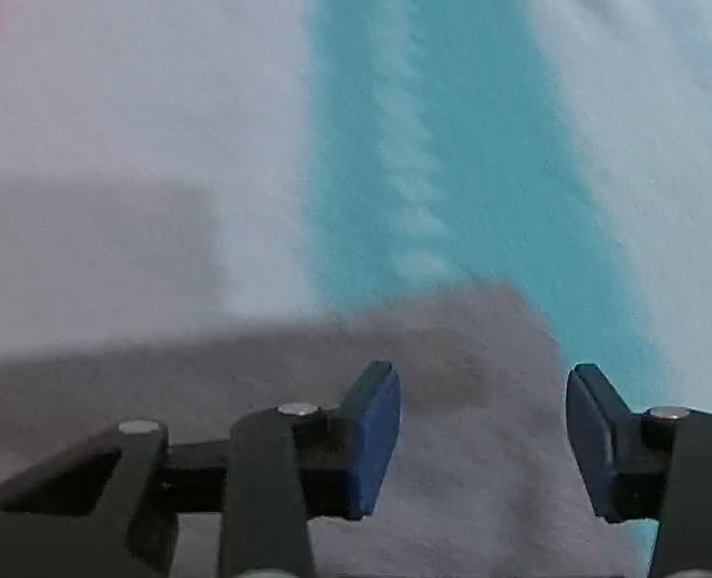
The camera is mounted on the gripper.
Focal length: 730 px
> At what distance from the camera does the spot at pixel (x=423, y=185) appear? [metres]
0.253 m.
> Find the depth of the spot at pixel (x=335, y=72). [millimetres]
286 mm.
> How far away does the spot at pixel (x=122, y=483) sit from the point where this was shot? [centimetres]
8.1 cm.
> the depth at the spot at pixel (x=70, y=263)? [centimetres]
24.5 cm.
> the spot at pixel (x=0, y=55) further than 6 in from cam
Yes.
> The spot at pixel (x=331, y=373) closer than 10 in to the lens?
Yes.
